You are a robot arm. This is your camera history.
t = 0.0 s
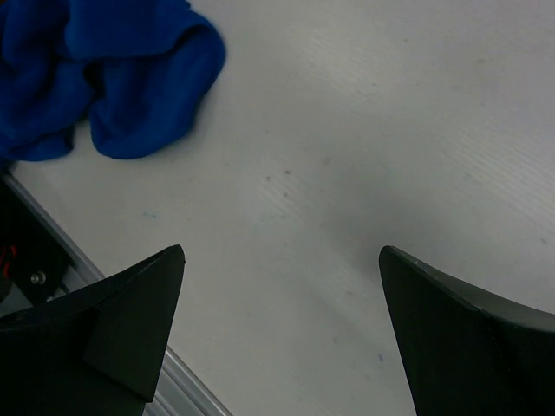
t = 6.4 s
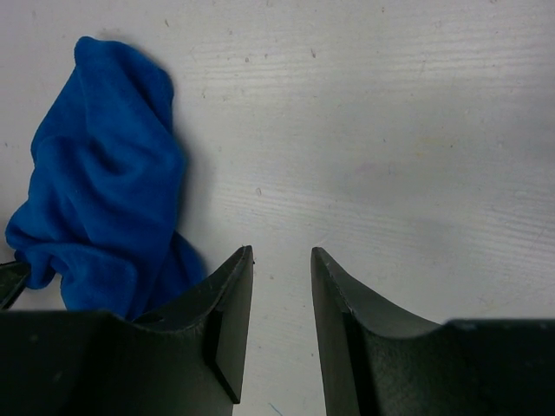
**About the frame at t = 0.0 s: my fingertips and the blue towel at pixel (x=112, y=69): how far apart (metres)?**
0.217 m

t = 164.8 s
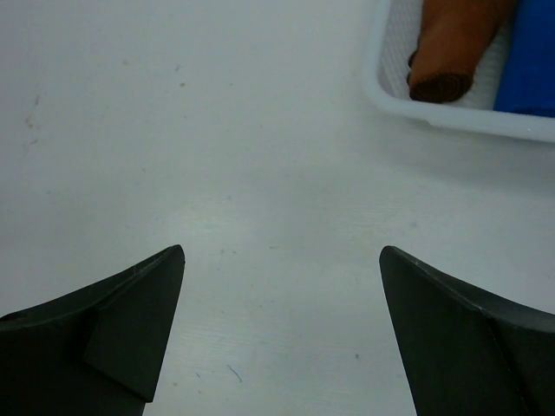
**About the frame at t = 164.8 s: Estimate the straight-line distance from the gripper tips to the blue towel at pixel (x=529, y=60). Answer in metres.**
0.295 m

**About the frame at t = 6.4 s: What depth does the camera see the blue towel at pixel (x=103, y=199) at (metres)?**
0.235 m

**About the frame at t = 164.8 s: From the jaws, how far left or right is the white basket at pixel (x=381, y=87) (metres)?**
right: 0.084 m

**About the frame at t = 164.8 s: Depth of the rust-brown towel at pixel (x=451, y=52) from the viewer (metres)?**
0.296 m

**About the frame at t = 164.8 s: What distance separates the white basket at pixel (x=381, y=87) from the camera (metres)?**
0.288 m

